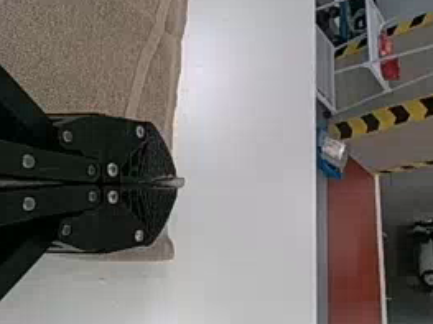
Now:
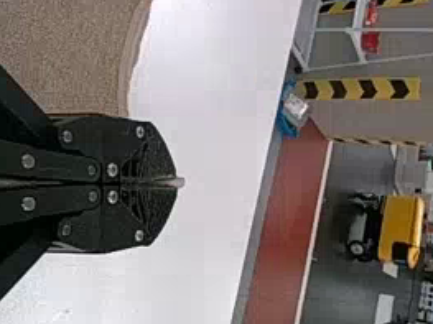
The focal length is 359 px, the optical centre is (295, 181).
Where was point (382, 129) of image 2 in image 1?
[425, 150]
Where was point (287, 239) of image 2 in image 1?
[355, 282]
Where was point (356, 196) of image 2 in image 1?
[416, 225]
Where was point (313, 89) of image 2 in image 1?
[346, 128]
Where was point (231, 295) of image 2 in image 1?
out of view
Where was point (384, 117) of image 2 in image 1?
[424, 137]
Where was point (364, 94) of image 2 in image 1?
[397, 120]
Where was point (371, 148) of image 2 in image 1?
[418, 173]
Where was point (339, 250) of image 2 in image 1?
[412, 284]
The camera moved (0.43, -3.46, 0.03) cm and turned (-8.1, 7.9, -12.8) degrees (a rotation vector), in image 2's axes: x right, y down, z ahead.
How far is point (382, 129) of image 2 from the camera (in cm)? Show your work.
Same point in image 1: (425, 150)
Lens distortion: small
Without the rotation = (425, 150) rotated by (8.1, -7.9, 12.8) degrees = (382, 124)
Parallax in y = 124 - 129 = -5 px, too small to triangulate
Depth ≈ 260.6 cm
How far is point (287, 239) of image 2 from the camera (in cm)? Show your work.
Same point in image 1: (355, 282)
Lens distortion: small
Without the rotation = (355, 282) rotated by (8.1, -7.9, 12.8) degrees = (287, 233)
Parallax in y = 233 - 239 = -6 px, too small to triangulate
Depth ≈ 252.4 cm
